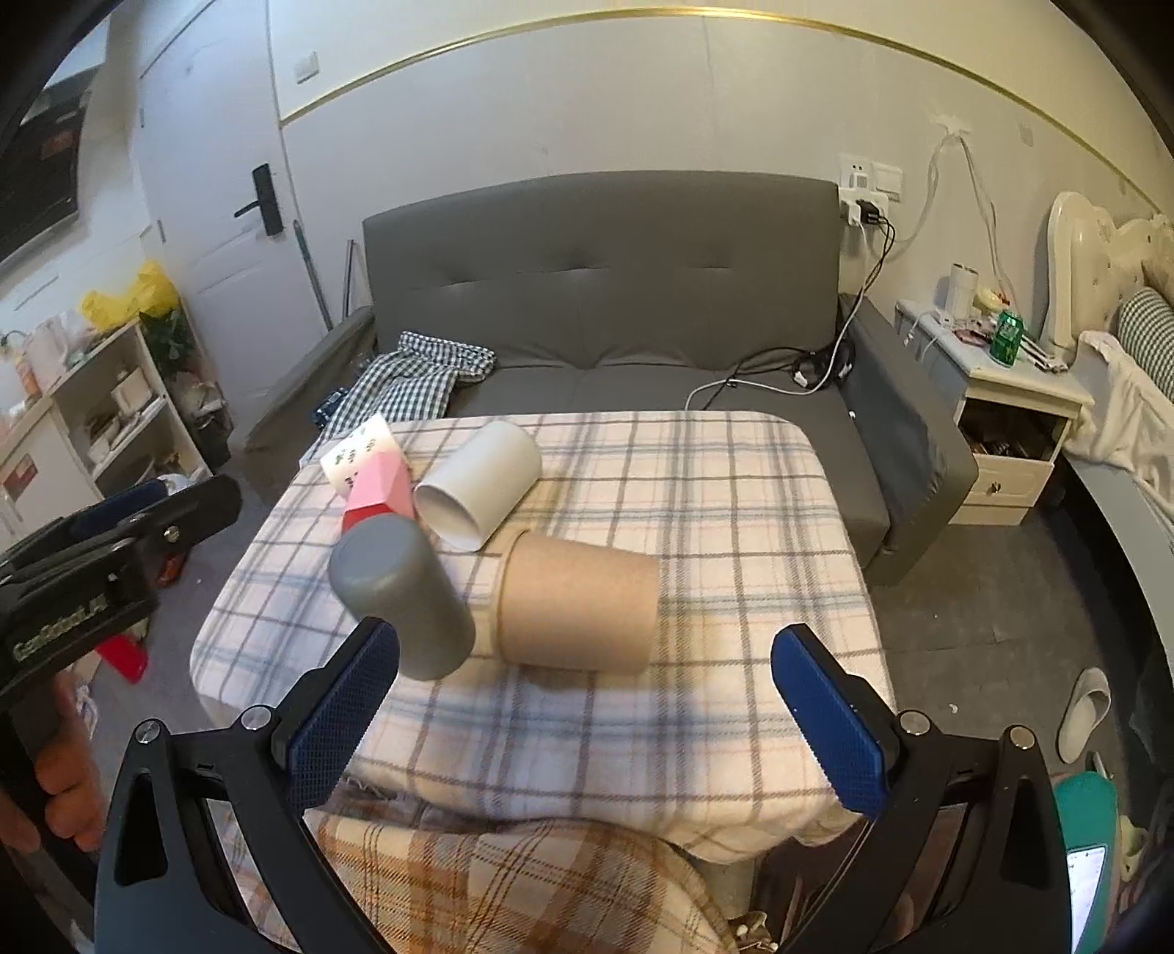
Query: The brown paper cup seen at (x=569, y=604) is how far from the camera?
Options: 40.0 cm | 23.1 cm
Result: 23.1 cm
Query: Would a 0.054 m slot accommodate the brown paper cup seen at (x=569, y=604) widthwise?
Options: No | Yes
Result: No
